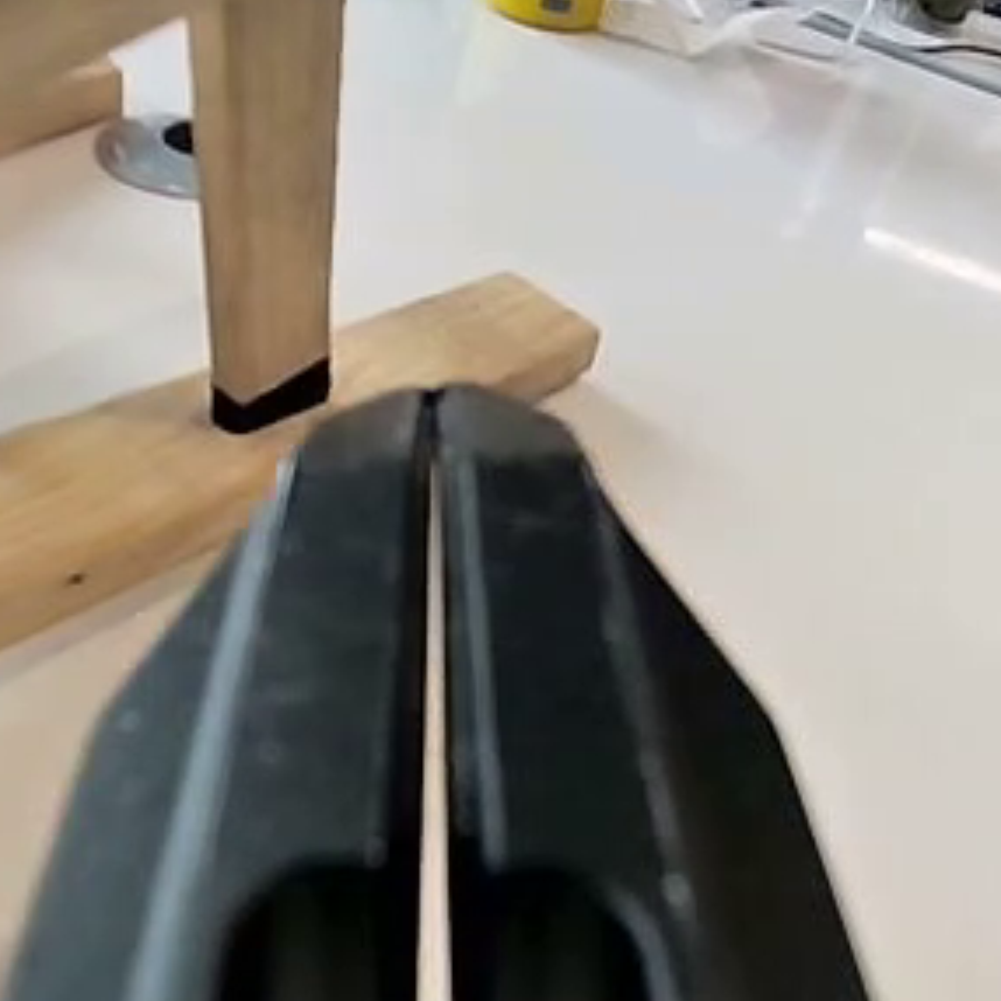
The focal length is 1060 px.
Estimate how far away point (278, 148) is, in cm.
17.6
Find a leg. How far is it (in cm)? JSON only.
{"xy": [267, 50], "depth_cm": 16.0}
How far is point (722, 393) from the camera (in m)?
0.32
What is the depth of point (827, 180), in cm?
47.3
